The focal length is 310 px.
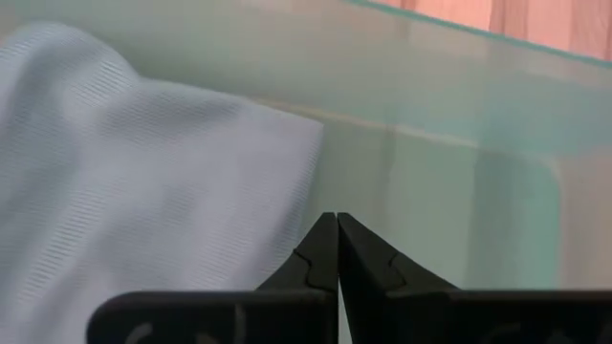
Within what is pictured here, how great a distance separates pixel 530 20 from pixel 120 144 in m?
0.201

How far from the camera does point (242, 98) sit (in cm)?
12.5

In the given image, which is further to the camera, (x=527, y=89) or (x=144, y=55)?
(x=527, y=89)

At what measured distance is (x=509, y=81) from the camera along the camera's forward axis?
0.152m

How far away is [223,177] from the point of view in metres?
0.122

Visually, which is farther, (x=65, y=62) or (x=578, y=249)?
(x=578, y=249)

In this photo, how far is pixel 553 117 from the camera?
155 mm

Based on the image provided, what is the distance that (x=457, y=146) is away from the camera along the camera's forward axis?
0.144 m

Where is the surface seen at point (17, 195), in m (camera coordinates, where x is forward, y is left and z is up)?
(0.111, 0.105, -0.007)

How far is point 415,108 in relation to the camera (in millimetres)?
141

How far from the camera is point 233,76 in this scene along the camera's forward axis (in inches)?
5.02

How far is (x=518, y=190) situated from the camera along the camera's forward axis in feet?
0.485

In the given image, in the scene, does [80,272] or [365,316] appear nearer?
[365,316]

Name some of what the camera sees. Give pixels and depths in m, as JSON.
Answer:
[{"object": "light blue towel", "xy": [134, 182], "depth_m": 0.118}]

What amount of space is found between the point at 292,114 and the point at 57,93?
0.088m

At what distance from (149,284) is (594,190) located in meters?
0.212

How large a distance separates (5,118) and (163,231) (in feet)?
0.219

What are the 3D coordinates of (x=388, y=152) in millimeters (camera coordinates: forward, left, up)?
(138, -36, 10)
